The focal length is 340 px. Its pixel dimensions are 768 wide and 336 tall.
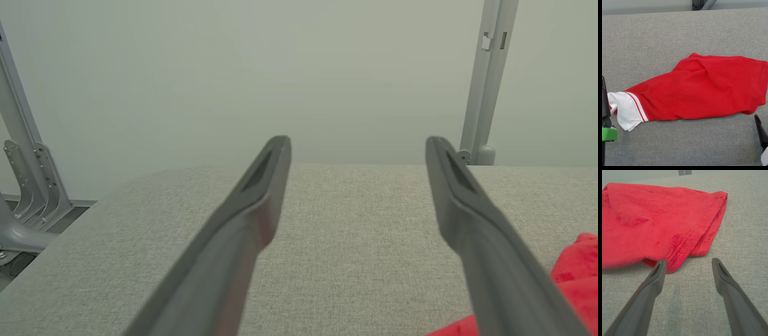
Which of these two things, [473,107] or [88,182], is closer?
[473,107]

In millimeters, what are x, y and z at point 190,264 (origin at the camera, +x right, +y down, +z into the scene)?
(-20, 18, 70)

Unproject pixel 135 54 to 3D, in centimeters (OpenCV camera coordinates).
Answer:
(-33.6, -23.7, 72.4)

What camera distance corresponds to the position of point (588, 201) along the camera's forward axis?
13.77 inches

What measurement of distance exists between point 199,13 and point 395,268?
1.974ft

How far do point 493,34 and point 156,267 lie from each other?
673 millimetres

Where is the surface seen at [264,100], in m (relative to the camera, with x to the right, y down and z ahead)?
(-0.074, -0.146, 0.736)

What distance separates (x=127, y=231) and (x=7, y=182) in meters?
0.782

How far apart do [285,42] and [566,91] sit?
60.5 centimetres

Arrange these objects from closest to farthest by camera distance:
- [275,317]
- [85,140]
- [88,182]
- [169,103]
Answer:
[275,317]
[169,103]
[85,140]
[88,182]

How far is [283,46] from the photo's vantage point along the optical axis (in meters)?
0.669

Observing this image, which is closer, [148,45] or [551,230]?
[551,230]

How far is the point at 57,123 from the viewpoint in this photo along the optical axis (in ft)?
2.762

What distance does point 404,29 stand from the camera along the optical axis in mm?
613

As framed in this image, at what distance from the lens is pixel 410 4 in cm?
58.9

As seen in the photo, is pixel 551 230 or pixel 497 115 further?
pixel 497 115

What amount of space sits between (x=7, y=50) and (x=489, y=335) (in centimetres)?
98.7

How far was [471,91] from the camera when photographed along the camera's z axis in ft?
2.157

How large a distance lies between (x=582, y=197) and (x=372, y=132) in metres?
0.431

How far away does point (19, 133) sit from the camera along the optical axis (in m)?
0.861

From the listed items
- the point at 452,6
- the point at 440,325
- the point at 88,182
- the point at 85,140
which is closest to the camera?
the point at 440,325

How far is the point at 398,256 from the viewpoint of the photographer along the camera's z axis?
0.306 meters

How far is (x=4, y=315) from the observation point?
309 mm
